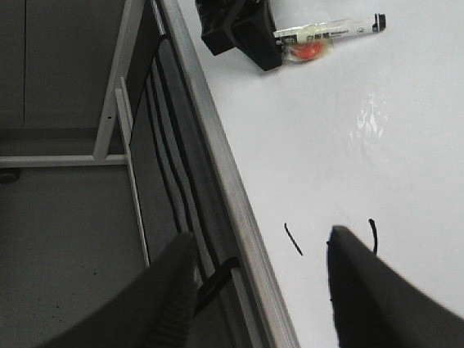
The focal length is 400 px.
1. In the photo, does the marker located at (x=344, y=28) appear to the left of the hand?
Nope.
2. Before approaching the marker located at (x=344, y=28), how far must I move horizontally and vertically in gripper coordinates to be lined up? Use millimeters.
right 79, up 44
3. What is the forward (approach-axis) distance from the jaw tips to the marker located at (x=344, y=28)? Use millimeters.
295
